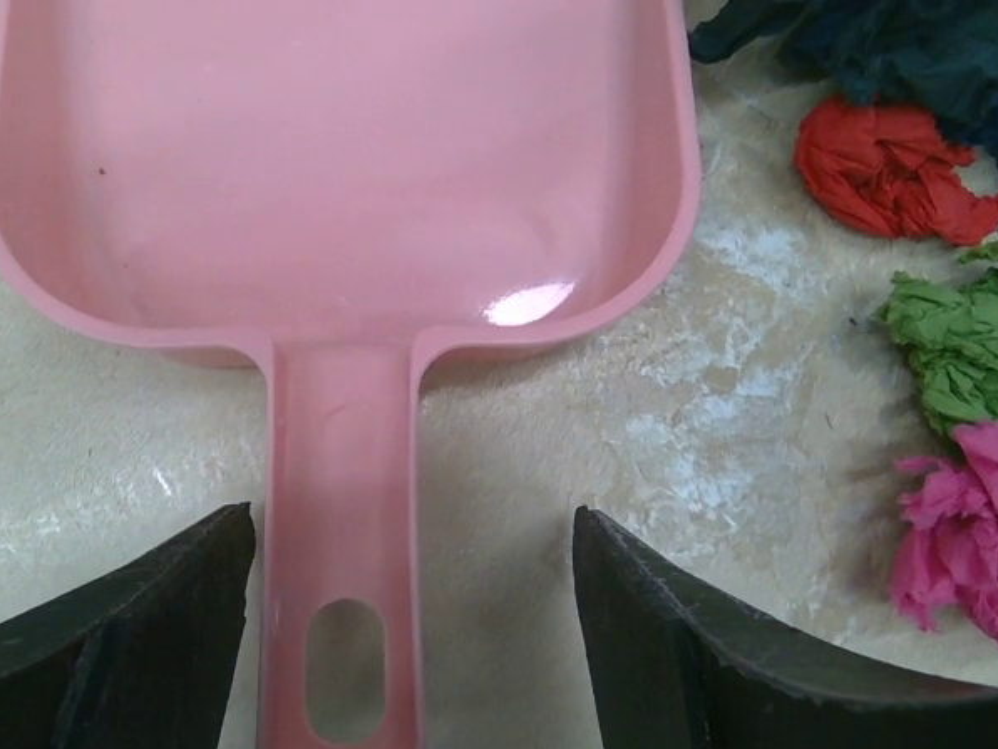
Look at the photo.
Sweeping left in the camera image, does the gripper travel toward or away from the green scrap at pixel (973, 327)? away from
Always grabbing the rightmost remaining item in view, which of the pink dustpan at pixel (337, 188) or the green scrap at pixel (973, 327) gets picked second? the pink dustpan
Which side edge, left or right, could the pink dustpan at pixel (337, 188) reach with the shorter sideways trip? left
